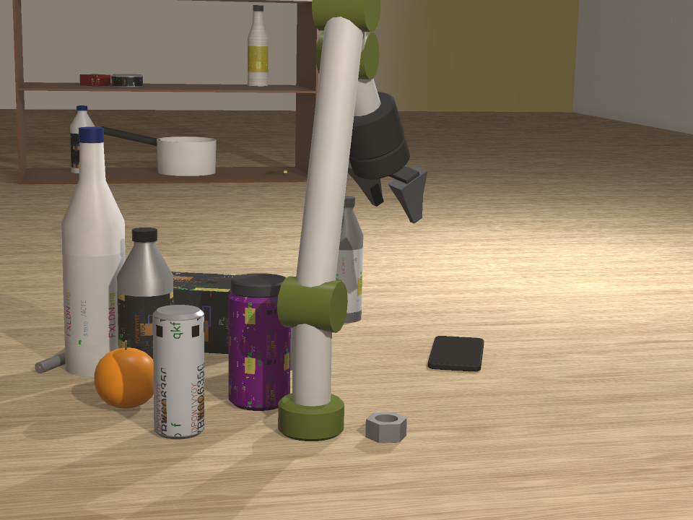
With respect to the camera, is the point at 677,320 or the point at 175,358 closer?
the point at 175,358

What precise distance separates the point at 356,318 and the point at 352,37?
59.2 centimetres

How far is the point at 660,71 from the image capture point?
5343 millimetres

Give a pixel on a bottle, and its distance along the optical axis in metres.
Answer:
(91, 261), 1.397 metres

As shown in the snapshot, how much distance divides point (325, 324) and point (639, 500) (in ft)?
1.159

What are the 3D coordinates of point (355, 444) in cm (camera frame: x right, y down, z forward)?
(0.9, 19.3, 121.2)

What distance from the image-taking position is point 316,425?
1212 millimetres

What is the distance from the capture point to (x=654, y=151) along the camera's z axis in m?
4.304

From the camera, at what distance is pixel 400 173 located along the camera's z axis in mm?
1394

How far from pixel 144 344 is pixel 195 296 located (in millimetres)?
158

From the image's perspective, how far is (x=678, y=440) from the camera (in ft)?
4.087

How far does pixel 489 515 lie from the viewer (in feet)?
3.421

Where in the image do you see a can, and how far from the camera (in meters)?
(178, 371), 1.198 meters

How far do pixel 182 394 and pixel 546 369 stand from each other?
51.8cm

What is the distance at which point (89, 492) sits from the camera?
1075mm

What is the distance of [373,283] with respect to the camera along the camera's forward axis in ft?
6.490

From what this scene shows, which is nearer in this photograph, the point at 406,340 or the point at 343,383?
the point at 343,383

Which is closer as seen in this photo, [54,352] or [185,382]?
[185,382]

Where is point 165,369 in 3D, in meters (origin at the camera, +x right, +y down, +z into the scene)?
(-0.187, 0.113, 1.199)
